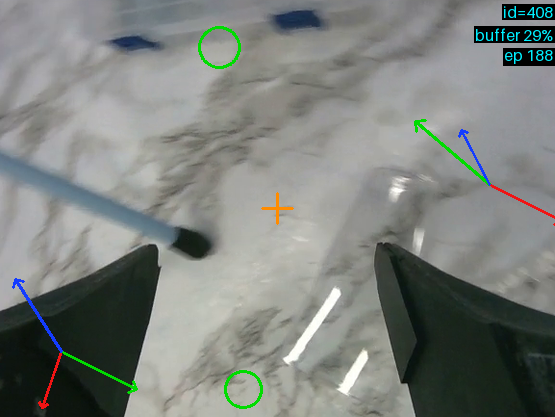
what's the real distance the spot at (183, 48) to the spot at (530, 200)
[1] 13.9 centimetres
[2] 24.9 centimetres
2
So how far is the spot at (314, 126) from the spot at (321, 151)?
1.6 centimetres.
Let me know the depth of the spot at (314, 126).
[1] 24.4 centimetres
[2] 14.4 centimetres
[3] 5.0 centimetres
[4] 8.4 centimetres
1
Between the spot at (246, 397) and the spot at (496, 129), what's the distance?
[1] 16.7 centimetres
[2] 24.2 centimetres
2
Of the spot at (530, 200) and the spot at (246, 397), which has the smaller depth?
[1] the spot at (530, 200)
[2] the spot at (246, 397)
1
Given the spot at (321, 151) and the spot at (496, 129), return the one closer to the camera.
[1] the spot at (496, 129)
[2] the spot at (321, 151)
1
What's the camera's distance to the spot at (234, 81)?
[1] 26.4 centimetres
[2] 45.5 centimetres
1
